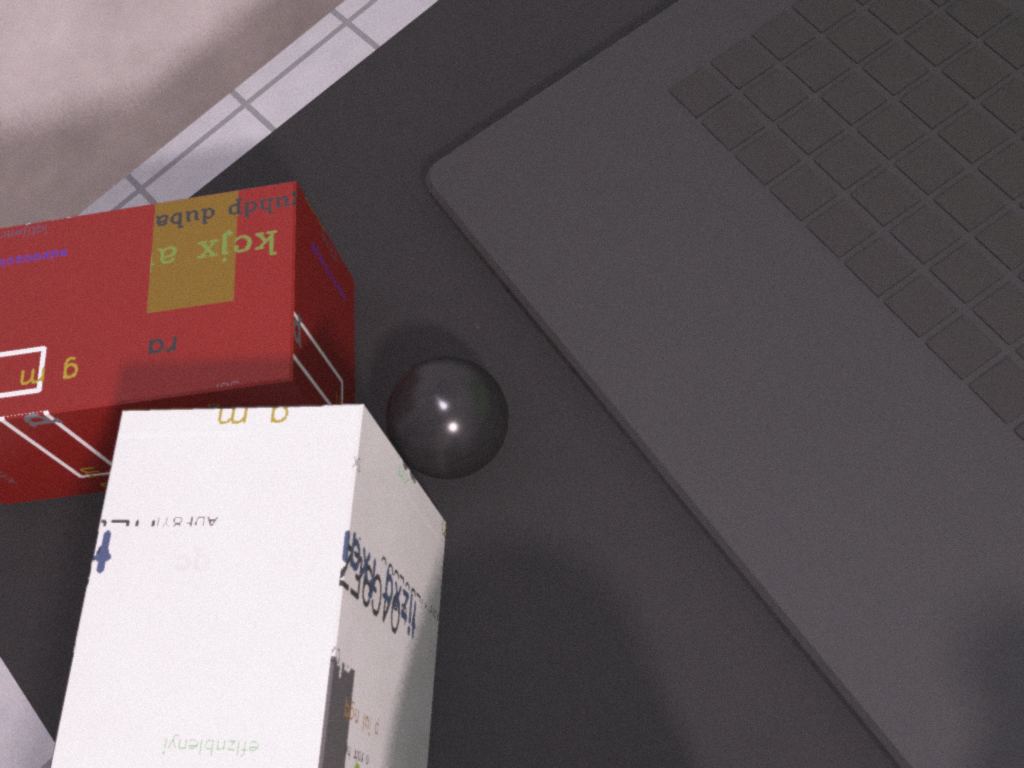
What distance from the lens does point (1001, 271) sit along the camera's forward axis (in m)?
0.39

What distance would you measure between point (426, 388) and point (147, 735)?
0.446 ft

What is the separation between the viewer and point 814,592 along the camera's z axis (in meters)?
0.35

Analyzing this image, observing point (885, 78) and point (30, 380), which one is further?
point (885, 78)

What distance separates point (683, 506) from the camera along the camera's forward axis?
1.248 ft

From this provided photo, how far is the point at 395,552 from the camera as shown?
0.34m

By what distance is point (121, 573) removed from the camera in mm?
300

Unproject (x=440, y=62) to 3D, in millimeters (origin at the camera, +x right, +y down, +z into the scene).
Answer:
(-28, -128, 480)

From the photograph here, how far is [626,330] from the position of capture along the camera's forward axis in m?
0.40

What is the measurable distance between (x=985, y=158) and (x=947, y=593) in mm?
152

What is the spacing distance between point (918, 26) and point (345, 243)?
222mm

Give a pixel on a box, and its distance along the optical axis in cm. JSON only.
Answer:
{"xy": [162, 325], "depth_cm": 36.9}

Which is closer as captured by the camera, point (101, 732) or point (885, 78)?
point (101, 732)

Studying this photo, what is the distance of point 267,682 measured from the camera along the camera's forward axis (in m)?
0.28

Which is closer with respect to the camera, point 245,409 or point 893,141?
point 245,409

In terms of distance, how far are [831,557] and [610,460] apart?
0.08 m

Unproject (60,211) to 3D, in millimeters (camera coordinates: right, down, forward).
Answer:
(-290, -111, 772)

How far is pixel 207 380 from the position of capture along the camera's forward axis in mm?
358
